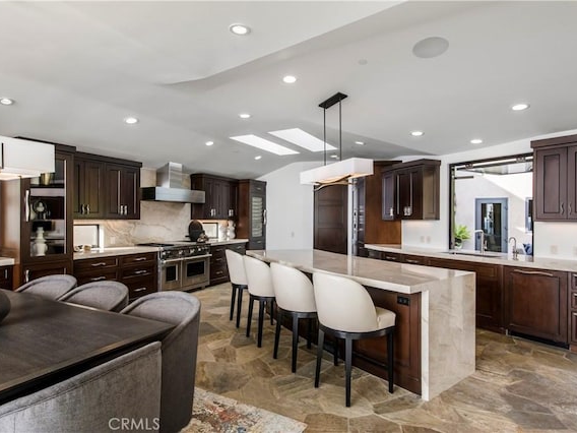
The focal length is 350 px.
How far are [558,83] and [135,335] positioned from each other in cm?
377

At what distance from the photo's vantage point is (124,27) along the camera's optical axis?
221 centimetres

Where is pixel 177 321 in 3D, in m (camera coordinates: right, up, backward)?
(-0.65, -0.62, -2.01)

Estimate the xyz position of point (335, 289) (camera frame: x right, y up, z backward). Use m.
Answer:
(0.34, -0.52, -2.51)

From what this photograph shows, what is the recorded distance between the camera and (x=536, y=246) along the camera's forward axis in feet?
14.4

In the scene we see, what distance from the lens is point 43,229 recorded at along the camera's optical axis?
4.11 m

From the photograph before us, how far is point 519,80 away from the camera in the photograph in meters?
3.03

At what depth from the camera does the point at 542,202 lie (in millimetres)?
4018

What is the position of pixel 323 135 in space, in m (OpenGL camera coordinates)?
(0.52, 1.20, -5.15)

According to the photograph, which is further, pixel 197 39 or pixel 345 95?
pixel 345 95

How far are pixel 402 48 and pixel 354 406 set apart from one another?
8.68ft

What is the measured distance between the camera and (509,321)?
160 inches

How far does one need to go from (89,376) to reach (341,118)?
3.78 metres

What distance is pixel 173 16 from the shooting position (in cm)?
209

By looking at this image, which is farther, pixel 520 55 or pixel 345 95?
pixel 345 95

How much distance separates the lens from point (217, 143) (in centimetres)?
574

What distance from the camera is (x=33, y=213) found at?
395cm

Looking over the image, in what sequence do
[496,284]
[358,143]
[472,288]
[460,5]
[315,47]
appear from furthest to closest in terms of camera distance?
[358,143] > [496,284] > [472,288] > [315,47] > [460,5]

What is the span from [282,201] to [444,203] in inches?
141

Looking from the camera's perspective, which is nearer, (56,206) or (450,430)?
(450,430)

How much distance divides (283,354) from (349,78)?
2695 millimetres

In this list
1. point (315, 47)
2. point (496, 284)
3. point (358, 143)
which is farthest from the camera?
point (358, 143)

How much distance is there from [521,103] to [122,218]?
5386 millimetres
